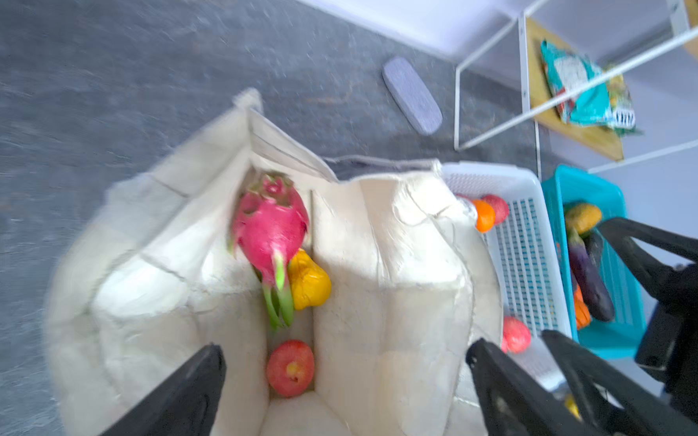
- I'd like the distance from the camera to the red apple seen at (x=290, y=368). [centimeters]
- 33.5 cm
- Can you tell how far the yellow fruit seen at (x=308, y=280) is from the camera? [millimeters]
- 351 mm
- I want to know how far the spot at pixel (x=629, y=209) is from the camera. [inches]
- 25.5 in
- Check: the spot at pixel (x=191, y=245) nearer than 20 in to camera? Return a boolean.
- true
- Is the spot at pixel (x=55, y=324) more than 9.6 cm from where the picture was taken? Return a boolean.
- true
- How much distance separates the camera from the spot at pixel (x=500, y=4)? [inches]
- 21.7 in
